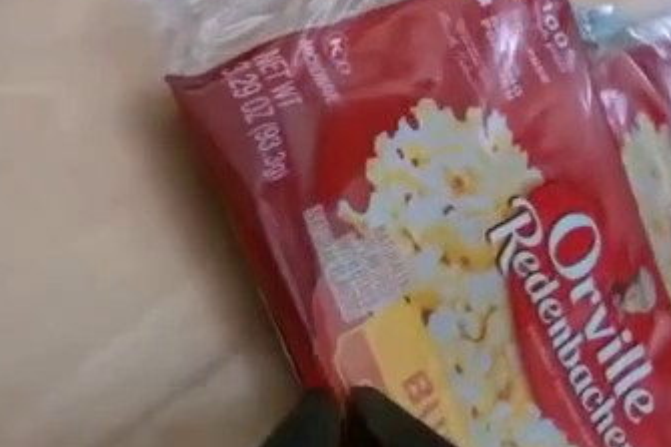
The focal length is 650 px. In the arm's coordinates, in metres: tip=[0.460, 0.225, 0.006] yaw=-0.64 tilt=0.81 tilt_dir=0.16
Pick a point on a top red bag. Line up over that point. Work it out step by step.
Top red bag: at (321, 347)
Where the gripper would land: (324, 412)
Offset right in the picture ≈ -0.009 m
Offset up in the picture ≈ 0.010 m
Picture right, in the arm's axes = (cos(yaw), sin(yaw)) = (cos(-0.64), sin(-0.64)) = (0.802, -0.597)
Picture up, in the arm's axes = (-sin(yaw), cos(yaw)) = (0.597, 0.802)
Move = offset right × picture right + offset up × picture up = -0.009 × (0.802, -0.597) + 0.010 × (0.597, 0.802) = (-0.001, 0.013) m
New position = tip + move = (0.460, 0.225) + (-0.001, 0.013) = (0.459, 0.238) m
Length of the move = √((-0.001)² + 0.013²) = 0.013 m
Lined up already (within 0.02 m)? 0.013 < 0.02, so yes
